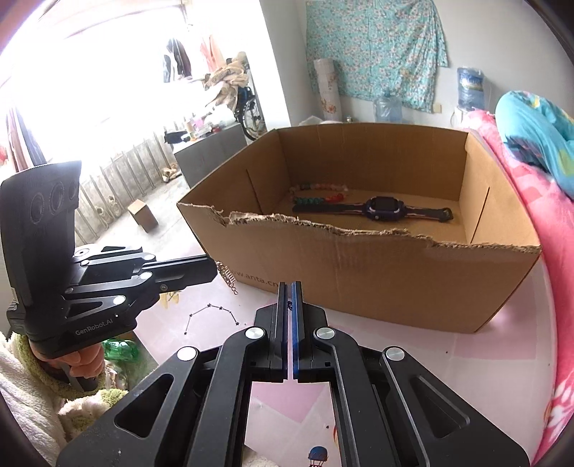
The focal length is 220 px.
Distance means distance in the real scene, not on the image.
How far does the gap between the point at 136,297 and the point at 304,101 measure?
2.15 m

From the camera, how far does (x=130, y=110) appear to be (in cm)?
151.0

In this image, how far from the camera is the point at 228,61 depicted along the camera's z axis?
71.01 inches

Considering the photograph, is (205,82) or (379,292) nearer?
(379,292)

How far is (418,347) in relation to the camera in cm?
15.4

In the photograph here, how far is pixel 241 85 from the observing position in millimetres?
1709

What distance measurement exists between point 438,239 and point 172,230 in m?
1.43

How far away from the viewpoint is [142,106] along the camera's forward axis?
1599 millimetres

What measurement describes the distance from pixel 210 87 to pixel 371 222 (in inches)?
87.45

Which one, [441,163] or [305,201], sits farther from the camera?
[305,201]

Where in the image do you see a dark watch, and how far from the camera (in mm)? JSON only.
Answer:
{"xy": [384, 207], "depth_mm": 274}

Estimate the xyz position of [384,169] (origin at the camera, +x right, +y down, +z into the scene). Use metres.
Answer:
(0.131, -0.094, 0.288)

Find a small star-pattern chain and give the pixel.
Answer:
(227, 278)

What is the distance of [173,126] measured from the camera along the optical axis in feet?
6.60

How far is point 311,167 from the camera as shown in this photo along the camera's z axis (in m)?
0.34

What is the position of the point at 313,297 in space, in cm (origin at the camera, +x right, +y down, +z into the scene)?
(1.8, 5.9, 20.1)

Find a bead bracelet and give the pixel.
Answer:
(316, 192)

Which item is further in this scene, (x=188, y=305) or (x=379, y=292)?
(x=188, y=305)

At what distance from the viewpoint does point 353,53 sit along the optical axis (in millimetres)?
1440

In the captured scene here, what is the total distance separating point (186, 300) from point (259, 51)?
76.81 inches
